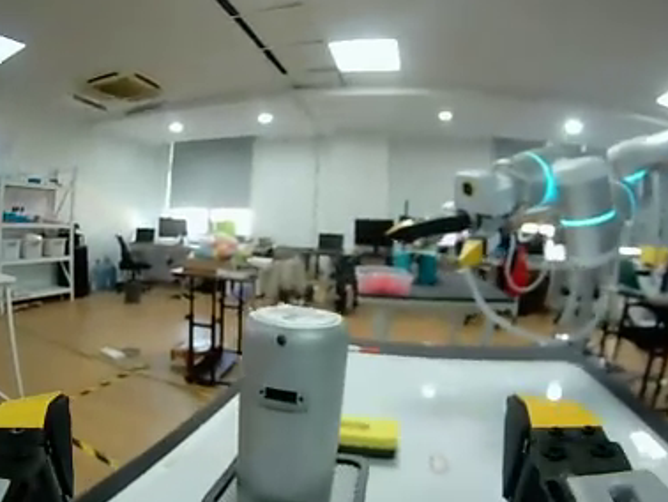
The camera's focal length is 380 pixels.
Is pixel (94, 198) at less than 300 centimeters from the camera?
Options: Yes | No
No
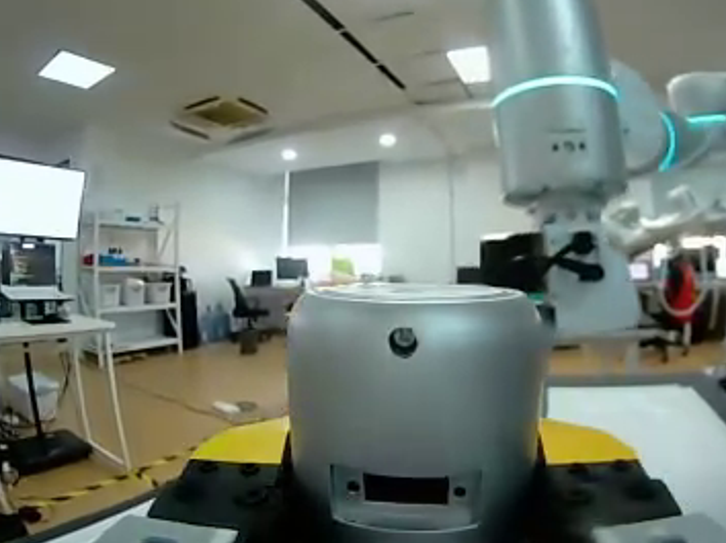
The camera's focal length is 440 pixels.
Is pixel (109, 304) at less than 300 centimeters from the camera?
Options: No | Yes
No
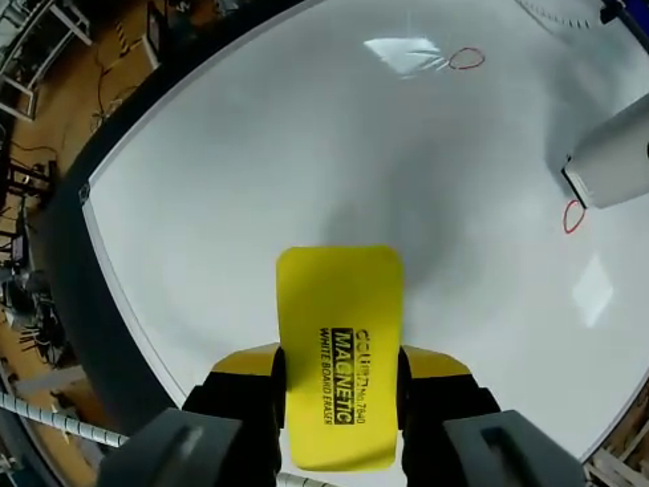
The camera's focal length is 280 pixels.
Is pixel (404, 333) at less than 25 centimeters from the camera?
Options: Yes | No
Yes
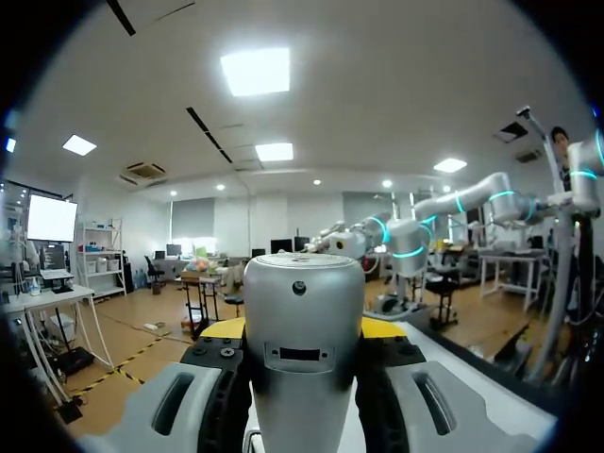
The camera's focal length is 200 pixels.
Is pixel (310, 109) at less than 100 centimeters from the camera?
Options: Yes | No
No
